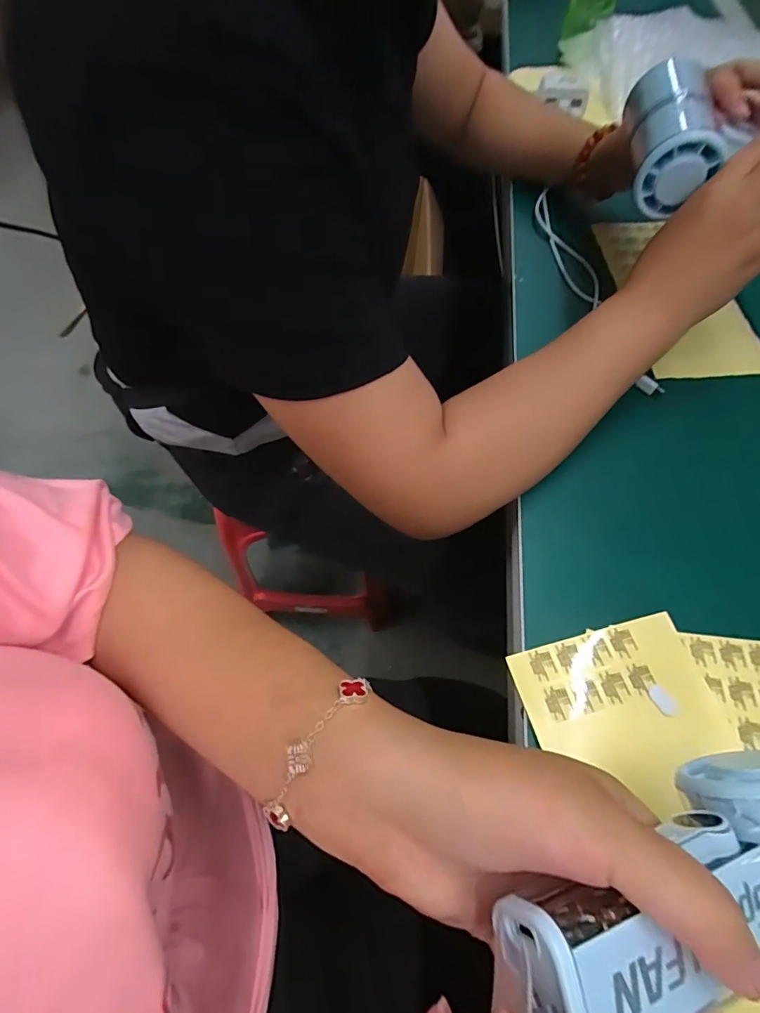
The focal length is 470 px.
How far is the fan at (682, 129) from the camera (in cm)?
35.8
